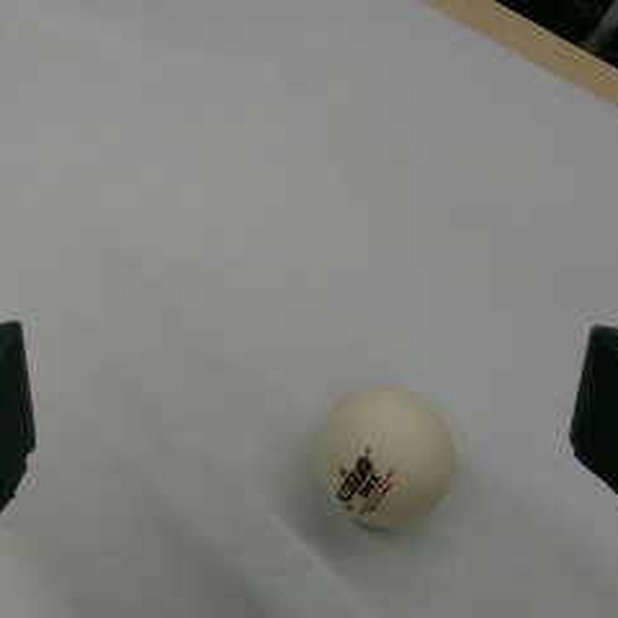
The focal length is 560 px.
> How much distance separates the camera from the ball?
Roughly 0.144 meters from the viewpoint.
> Could you tell me whether the ball would fit into a gap 0.021 meters wide?
No.
